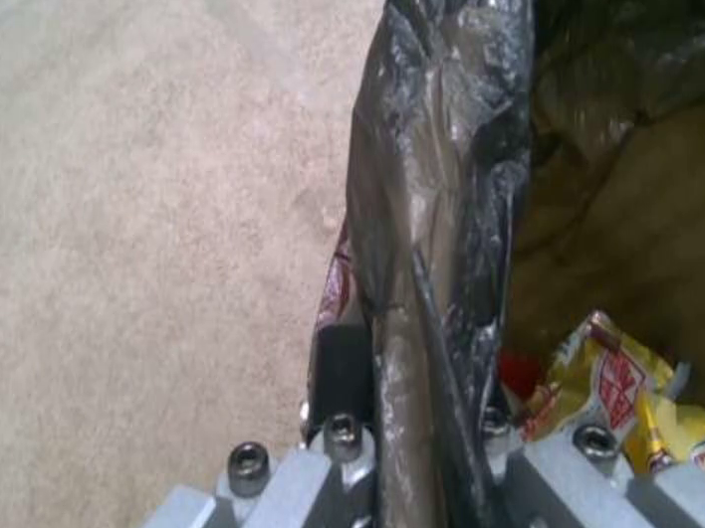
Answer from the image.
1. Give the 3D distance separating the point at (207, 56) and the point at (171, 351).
41.1 cm
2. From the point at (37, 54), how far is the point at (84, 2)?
12.6 cm
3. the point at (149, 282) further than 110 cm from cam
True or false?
false
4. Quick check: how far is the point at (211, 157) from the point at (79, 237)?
19.5 cm
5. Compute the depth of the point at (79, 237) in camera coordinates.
64.6 cm
